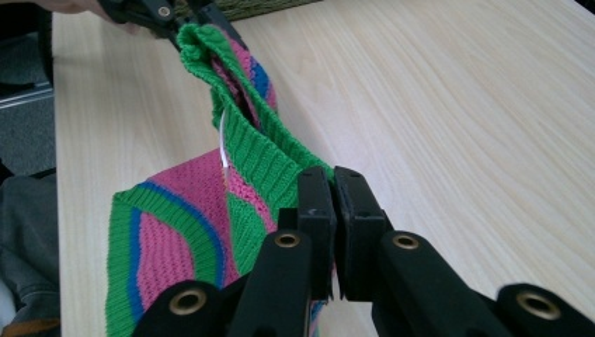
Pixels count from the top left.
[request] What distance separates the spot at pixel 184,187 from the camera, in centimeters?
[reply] 24.2 cm.
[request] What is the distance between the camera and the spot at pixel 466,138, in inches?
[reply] 10.9 in.
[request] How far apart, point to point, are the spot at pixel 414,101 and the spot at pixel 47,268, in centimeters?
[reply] 41.4 cm.
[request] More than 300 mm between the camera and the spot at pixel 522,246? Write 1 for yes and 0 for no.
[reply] 0
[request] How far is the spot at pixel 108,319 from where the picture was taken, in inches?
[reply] 7.7 in.
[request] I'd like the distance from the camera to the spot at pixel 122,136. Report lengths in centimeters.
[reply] 27.7 cm.
